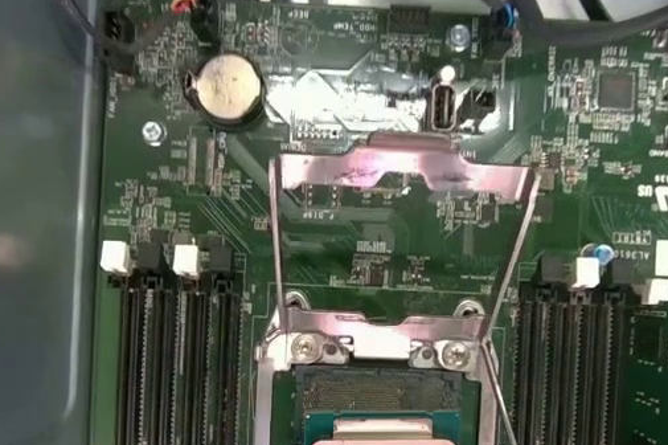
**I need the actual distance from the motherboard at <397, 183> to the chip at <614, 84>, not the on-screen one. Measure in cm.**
7.8cm

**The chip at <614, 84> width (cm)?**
1.1cm

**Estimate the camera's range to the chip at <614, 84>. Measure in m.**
0.168m

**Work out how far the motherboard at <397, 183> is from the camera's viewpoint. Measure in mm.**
167mm

